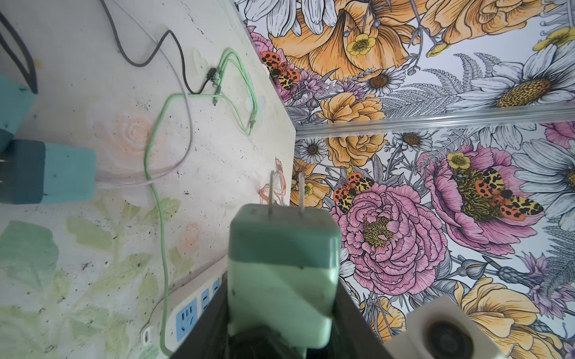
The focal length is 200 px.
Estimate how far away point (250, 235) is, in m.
0.07
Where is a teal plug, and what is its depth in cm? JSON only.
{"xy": [46, 173], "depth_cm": 14.3}
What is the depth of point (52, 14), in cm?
16.6
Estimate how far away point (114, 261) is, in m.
0.21
